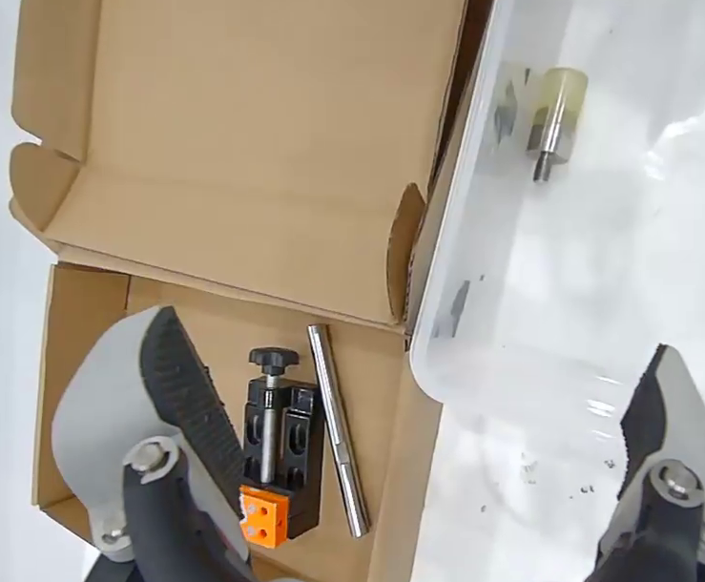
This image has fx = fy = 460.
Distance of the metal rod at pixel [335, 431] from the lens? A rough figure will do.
The depth is 31cm.
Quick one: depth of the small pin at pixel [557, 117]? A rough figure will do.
I'd say 24cm.
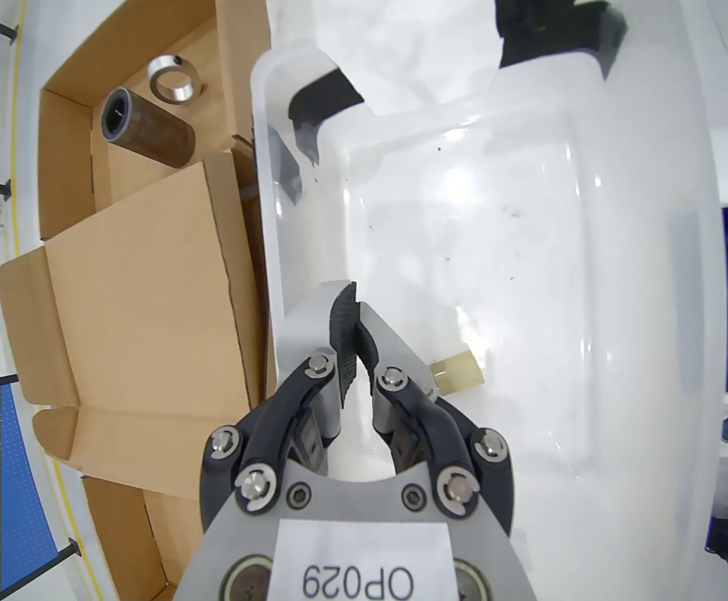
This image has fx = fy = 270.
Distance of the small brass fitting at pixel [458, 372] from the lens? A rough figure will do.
The depth is 20cm.
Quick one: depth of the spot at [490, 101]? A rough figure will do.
I'd say 19cm.
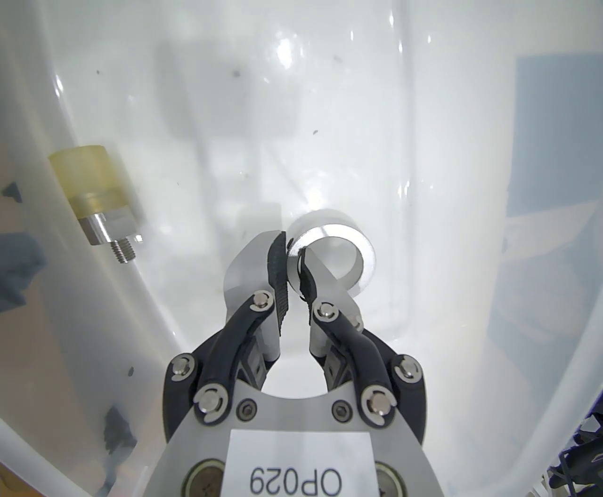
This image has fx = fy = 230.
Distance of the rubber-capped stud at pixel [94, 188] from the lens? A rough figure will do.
The depth is 10cm.
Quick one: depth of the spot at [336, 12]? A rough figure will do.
I'd say 10cm.
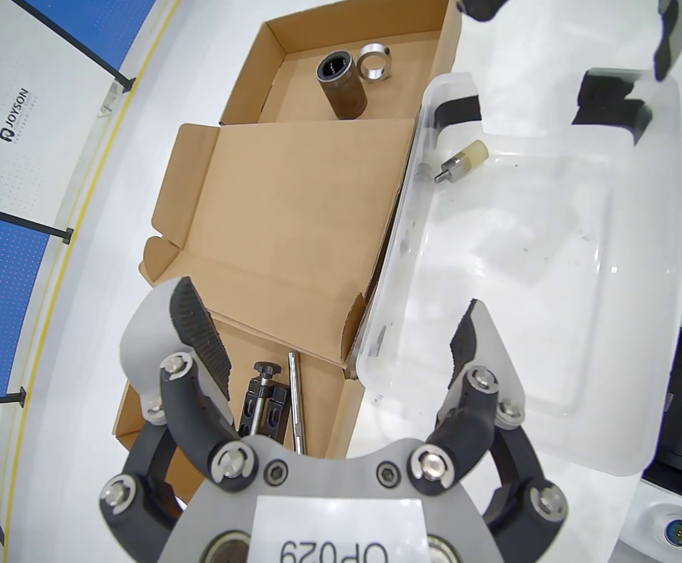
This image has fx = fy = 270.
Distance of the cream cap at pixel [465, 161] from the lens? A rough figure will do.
The depth is 30cm.
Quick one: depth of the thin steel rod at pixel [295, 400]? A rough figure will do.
I'd say 32cm.
